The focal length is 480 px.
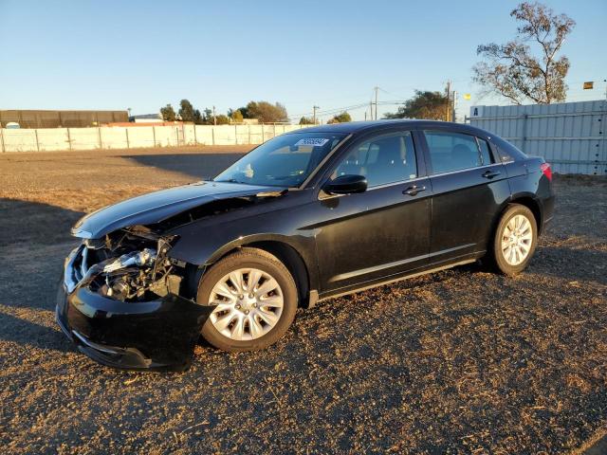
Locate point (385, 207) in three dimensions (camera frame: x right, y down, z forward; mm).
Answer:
(714, -177, 4180)

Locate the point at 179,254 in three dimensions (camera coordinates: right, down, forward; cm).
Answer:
(-84, 18, 327)

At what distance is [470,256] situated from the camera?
492 cm

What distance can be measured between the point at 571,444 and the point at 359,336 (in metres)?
1.67

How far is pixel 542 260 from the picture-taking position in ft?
19.2

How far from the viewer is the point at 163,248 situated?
10.7 ft

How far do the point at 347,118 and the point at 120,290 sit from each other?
79.0 metres

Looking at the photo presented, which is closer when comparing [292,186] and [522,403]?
[522,403]

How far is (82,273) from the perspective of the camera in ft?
11.7

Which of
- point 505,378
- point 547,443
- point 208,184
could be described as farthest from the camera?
point 208,184

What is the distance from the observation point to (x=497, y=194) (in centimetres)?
495

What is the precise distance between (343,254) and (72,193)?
9.46 metres

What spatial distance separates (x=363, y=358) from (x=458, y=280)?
2.17 m

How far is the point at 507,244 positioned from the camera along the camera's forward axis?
5.12 metres

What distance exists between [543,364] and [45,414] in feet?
10.5

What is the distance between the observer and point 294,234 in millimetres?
3709

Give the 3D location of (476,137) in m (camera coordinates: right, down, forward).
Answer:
(1.83, -0.95, 5.09)

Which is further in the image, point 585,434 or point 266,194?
point 266,194

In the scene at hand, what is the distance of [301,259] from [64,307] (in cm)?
174

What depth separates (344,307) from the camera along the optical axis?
4504 mm

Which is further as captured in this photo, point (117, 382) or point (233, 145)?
point (233, 145)

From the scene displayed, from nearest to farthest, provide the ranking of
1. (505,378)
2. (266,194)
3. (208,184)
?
(505,378) < (266,194) < (208,184)

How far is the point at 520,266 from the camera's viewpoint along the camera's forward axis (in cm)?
528
